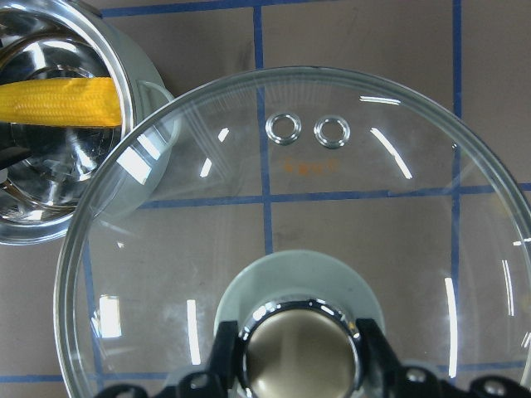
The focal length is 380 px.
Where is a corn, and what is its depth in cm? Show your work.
Pixel: (80, 101)
Edges: (60, 78), (60, 125)
Size in the image = 125 - 78 = 47 px
True size ≈ 4.9 cm
Distance from the camera = focal length * true size / size in the image = 380 * 4.9 / 47 = 39.6 cm
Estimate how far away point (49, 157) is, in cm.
44.6
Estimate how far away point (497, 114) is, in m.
0.461
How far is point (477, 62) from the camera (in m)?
0.455
